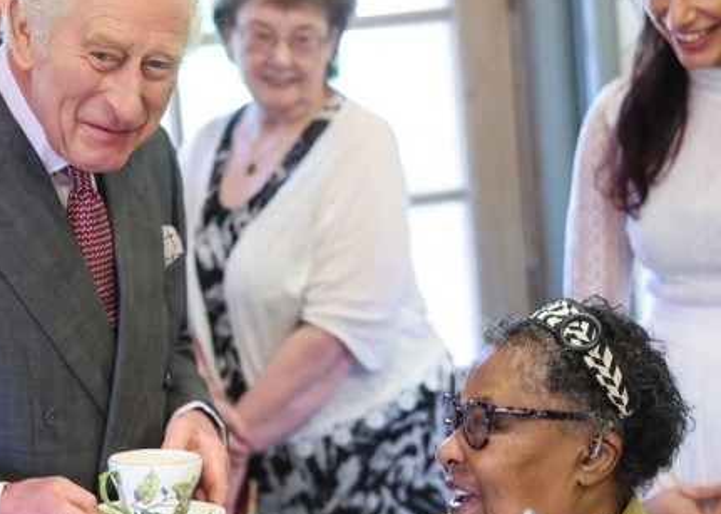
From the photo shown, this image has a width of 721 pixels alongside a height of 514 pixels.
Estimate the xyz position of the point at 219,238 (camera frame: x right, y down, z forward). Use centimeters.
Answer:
(-27, -4, 297)

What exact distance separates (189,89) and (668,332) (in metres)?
1.58

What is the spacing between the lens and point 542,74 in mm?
3619

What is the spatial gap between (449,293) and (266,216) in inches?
37.1

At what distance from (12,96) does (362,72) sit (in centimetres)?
180

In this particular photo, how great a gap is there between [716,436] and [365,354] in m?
0.73

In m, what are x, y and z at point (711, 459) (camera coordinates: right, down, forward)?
(0.56, 0.32, 2.46)

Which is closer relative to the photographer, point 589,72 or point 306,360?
point 306,360

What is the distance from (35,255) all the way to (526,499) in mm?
690

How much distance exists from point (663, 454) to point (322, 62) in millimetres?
1312

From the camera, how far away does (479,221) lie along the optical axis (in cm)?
374

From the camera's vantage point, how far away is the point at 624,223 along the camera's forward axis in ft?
8.53

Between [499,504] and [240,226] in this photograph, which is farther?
[240,226]

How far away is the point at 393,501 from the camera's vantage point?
2.95 m

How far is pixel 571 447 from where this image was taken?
1.91 metres

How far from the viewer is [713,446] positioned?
246 cm

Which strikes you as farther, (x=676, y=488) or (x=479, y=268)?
(x=479, y=268)

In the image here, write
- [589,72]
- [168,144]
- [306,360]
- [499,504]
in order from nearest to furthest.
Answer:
[499,504]
[168,144]
[306,360]
[589,72]

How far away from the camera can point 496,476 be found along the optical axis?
6.24ft

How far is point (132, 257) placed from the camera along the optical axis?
2.09 m

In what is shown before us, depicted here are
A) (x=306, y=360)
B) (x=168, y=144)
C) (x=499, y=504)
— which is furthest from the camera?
(x=306, y=360)

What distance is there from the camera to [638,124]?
2.51 meters

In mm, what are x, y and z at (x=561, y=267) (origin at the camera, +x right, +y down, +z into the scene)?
(472, 24, 3665)
